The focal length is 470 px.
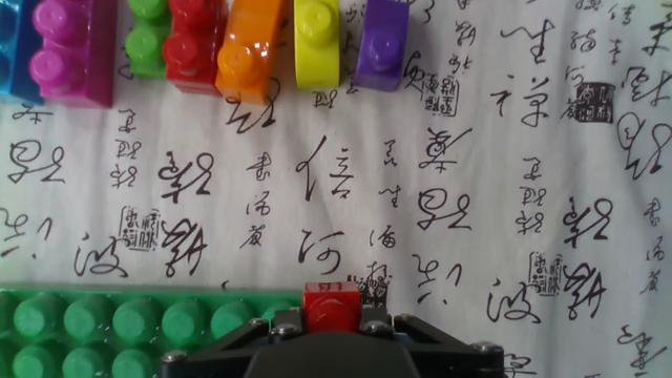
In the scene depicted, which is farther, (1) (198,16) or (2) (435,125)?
(2) (435,125)

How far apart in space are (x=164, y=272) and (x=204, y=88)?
135 mm

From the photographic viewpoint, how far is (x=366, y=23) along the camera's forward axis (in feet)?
1.083

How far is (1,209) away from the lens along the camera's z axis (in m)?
0.343

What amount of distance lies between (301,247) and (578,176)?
0.705 ft

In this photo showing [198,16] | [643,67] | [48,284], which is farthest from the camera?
[643,67]

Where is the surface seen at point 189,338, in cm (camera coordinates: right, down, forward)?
(-9.7, 10.0, 30.8)

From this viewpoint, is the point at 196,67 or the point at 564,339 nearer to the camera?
the point at 196,67

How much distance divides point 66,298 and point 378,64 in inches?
10.27

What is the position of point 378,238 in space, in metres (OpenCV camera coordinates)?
(0.029, 0.040, 0.353)

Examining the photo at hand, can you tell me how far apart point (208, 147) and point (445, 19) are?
205 mm

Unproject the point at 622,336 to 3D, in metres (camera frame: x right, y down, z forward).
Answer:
(0.212, 0.114, 0.356)

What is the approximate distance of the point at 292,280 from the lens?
0.349m

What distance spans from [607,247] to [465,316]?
0.120 meters

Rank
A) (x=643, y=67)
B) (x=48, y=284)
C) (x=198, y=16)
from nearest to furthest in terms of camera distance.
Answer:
(x=198, y=16) → (x=48, y=284) → (x=643, y=67)

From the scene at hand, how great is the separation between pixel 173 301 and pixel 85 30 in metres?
0.189

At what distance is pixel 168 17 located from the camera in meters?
0.328

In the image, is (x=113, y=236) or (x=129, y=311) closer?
(x=129, y=311)

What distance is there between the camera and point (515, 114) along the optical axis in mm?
362

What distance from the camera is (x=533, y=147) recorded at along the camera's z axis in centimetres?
36.1

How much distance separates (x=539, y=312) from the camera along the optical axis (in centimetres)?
35.5

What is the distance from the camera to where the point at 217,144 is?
35.1 centimetres

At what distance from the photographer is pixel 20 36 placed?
1.036 ft
